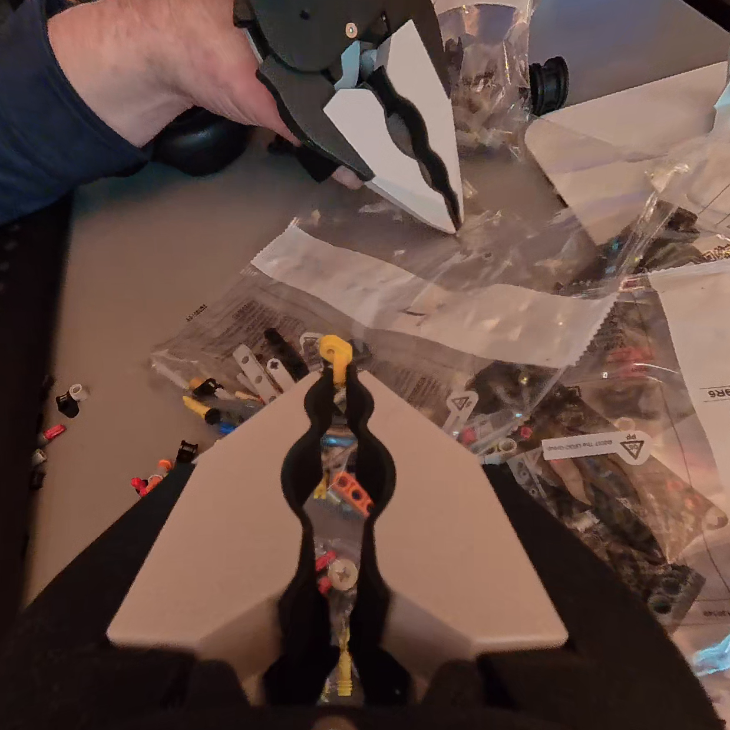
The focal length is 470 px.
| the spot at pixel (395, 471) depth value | 9.2 centimetres |
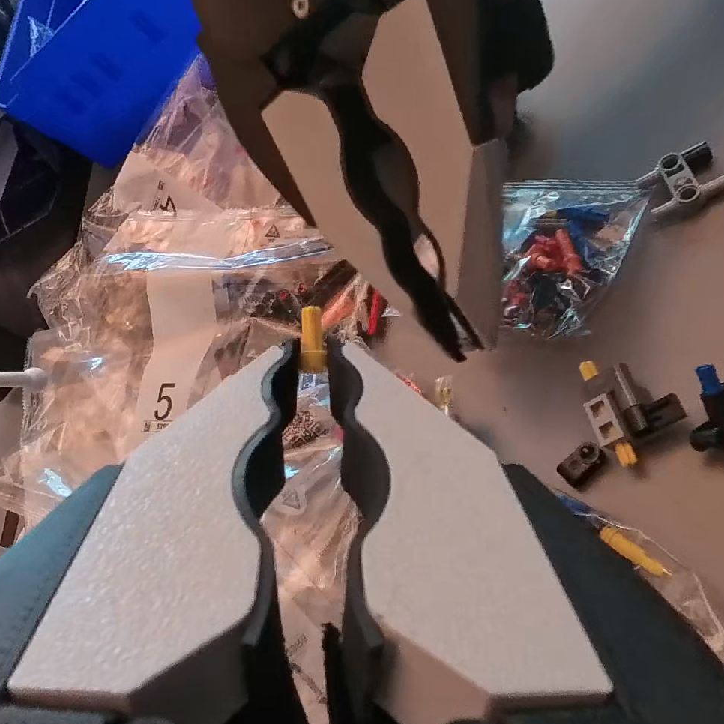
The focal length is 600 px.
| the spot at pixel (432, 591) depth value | 7.3 centimetres |
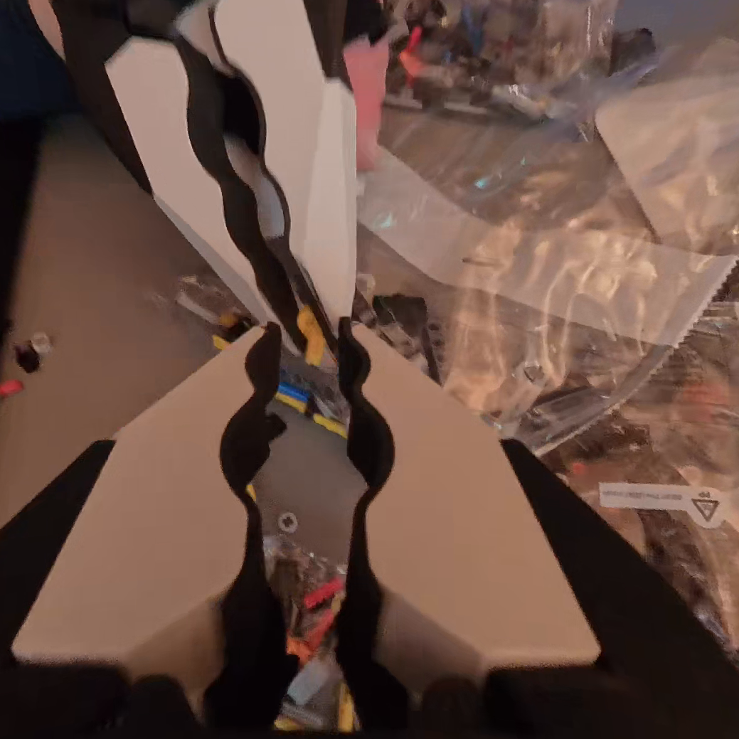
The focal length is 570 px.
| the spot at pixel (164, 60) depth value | 15.7 centimetres |
